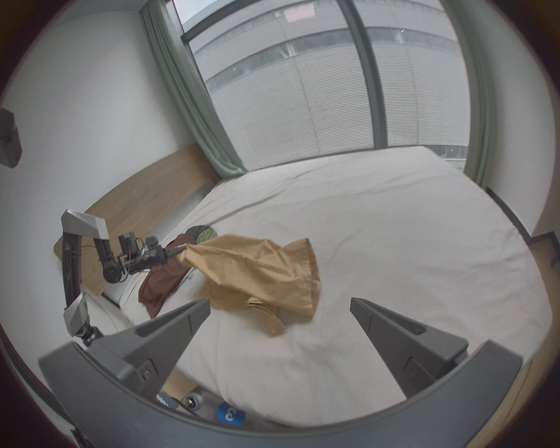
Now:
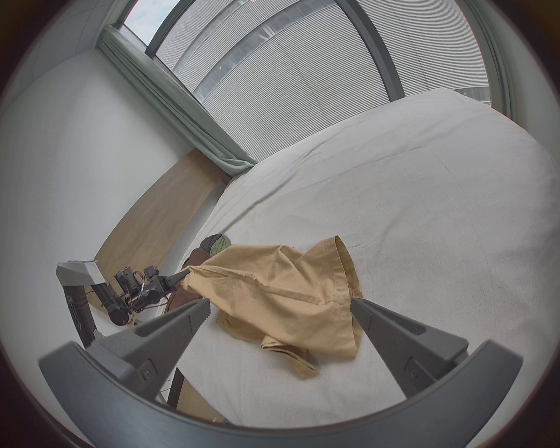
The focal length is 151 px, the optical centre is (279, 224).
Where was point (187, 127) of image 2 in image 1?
[196, 121]
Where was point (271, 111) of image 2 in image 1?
[274, 131]
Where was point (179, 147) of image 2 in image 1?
[181, 137]
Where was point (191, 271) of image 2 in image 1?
[187, 248]
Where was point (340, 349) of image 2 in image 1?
[302, 308]
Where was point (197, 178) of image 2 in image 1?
[191, 171]
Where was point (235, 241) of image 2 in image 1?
[225, 232]
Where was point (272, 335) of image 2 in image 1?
[255, 296]
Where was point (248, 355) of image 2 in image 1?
[226, 321]
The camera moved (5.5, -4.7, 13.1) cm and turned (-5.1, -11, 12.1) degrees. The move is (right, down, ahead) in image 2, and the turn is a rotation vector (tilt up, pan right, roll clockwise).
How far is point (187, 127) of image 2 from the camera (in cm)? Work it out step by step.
Match in image 1: (196, 121)
Lens distortion: too large to triangulate
Depth ≈ 103.4 cm
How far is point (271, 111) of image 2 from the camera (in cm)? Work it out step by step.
Match in image 1: (274, 131)
Lens distortion: too large to triangulate
Depth ≈ 100.5 cm
